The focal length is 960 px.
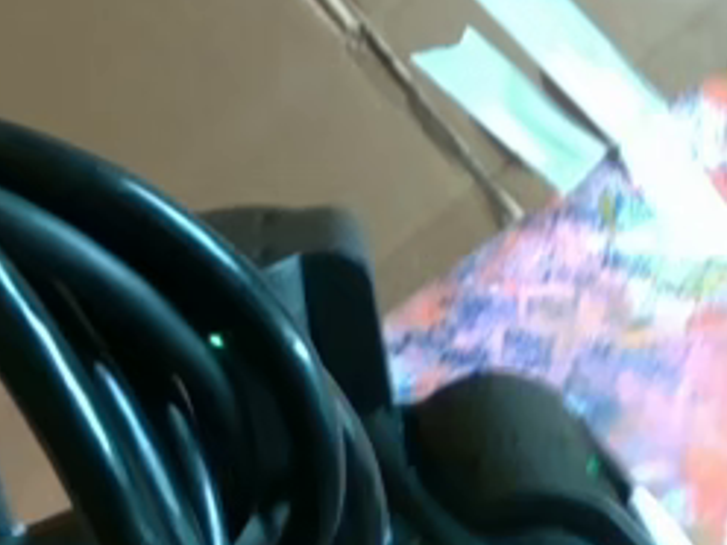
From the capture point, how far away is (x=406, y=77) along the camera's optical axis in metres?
0.807

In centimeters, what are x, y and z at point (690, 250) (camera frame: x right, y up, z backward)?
(28.6, 1.8, -89.3)

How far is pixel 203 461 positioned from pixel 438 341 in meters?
0.833

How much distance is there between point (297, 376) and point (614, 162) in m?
0.807

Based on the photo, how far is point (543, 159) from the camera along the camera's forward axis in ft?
2.774

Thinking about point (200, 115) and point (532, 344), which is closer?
point (200, 115)

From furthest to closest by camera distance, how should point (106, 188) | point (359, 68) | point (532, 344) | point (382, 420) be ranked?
point (532, 344)
point (359, 68)
point (382, 420)
point (106, 188)

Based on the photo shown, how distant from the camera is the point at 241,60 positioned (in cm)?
78.8

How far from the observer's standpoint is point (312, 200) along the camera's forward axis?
837mm

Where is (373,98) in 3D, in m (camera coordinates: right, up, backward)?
(0.005, 0.145, -0.811)

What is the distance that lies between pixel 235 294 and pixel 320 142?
29.20 inches

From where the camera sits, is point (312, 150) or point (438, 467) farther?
point (312, 150)

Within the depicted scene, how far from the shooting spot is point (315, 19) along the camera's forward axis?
2.566ft

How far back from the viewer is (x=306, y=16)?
78.0cm

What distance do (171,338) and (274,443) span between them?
0.055 feet

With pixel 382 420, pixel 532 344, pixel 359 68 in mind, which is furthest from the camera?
pixel 532 344

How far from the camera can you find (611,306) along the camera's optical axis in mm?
909

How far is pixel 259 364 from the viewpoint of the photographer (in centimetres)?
9.1

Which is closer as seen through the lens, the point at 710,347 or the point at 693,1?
the point at 693,1

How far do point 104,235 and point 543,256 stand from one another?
2.706ft

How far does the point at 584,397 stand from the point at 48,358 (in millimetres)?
906

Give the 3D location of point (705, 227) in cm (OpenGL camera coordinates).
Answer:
(29.6, 3.9, -88.6)

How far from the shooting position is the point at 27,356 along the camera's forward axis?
72 mm
